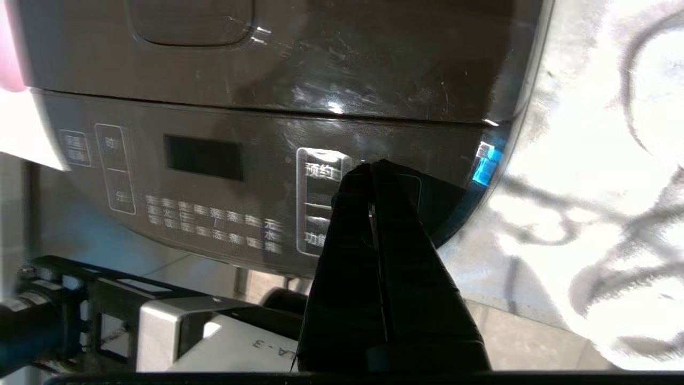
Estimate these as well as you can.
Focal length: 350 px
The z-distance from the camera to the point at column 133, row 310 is 41.2 centimeters.
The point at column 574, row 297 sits 27.1 centimeters from the camera.
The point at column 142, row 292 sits 41.1 centimeters from the camera.
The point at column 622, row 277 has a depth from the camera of 24.5 centimeters.
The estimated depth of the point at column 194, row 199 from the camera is 15.7 centimeters.
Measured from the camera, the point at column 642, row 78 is 22.2 centimeters away.
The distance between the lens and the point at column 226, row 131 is 13.6 centimeters.
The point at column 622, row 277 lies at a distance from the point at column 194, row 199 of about 29.1 centimeters.
